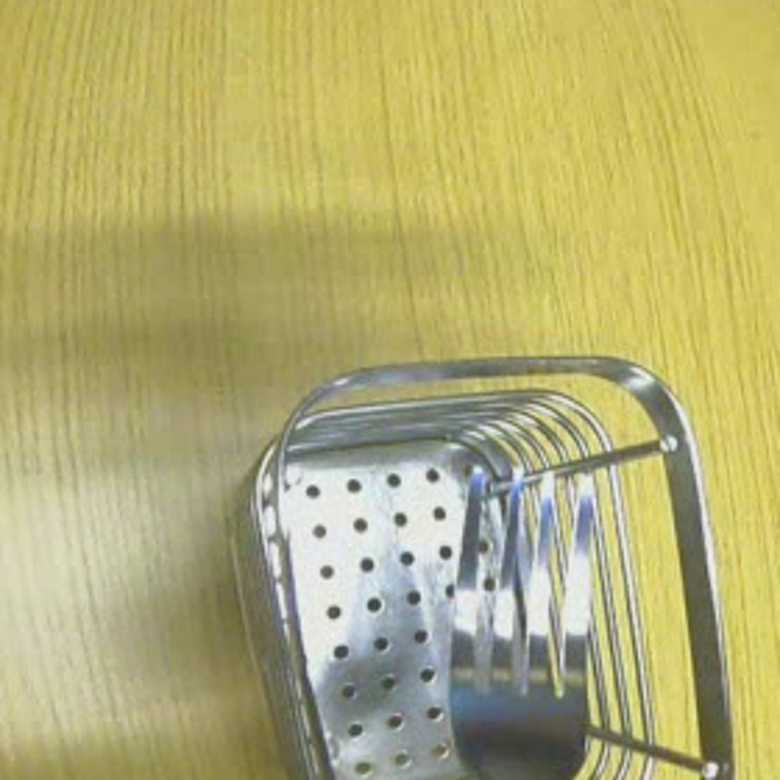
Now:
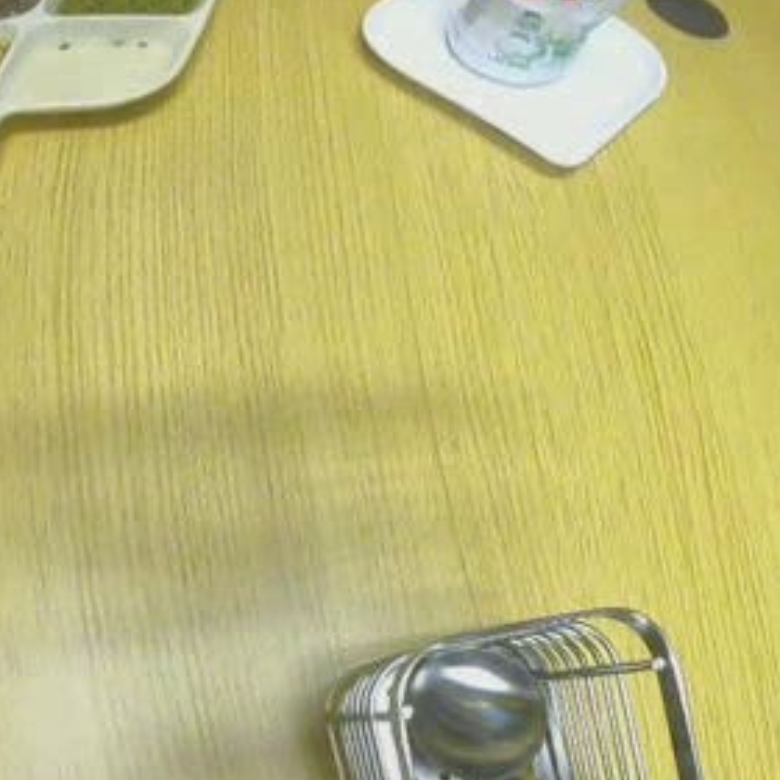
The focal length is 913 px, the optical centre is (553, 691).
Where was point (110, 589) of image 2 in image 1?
out of view
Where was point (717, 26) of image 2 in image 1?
out of view
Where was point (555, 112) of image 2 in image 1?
out of view
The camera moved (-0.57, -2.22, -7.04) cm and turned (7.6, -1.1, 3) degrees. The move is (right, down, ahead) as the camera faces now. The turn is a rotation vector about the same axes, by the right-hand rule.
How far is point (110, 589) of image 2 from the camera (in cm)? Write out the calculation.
Match in image 1: out of view, so can't triangulate
Estimated depth ≈ 27.7 cm
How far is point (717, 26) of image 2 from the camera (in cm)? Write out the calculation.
Match in image 1: out of view, so can't triangulate
Estimated depth ≈ 42.7 cm
